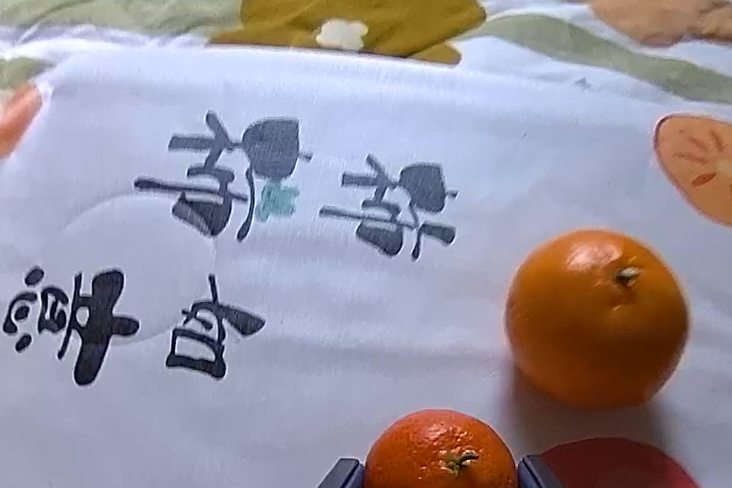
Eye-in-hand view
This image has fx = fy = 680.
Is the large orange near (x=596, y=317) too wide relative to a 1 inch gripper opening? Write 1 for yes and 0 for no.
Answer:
1
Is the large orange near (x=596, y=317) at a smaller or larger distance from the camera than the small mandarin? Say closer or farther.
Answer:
Farther
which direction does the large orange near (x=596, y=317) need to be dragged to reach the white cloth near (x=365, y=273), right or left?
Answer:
Left
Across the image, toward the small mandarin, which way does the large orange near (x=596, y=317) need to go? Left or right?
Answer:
Left
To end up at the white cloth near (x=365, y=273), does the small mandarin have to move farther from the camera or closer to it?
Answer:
Farther
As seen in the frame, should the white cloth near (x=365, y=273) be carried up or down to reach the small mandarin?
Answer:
Down
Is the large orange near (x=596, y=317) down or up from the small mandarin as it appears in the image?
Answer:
Up
